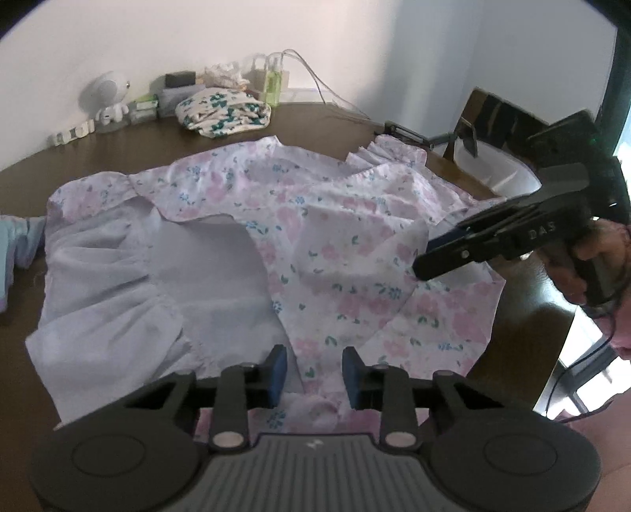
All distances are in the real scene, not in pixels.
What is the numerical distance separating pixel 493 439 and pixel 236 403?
68 millimetres

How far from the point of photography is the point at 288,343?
174mm

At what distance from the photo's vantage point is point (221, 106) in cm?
40.8

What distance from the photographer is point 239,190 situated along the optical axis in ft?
0.941

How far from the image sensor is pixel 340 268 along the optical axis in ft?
0.729

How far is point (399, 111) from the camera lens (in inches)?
35.96

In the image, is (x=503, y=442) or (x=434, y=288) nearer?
(x=503, y=442)

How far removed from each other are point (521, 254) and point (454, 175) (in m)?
0.357

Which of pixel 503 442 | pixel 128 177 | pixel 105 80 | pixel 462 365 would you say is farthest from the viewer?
pixel 105 80

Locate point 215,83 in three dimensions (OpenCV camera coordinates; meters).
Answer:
(-0.220, -0.447, 0.513)

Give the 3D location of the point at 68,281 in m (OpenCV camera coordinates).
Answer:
(-0.180, -0.002, 0.158)

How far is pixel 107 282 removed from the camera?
0.171 m

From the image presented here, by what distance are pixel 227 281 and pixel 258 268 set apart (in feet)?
0.081

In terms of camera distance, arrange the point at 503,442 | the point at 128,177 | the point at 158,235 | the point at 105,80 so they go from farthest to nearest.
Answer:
the point at 105,80, the point at 128,177, the point at 158,235, the point at 503,442

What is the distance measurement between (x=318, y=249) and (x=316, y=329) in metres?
0.076

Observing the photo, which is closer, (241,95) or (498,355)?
(498,355)

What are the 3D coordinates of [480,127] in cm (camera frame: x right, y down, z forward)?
(53.9, -51.1, 73.9)

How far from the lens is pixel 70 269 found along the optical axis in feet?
0.538

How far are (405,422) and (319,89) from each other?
33.98 inches

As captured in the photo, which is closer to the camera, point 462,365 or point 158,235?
point 462,365

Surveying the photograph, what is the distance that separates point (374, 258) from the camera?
227mm

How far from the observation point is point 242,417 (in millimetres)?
68

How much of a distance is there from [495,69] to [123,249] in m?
1.400
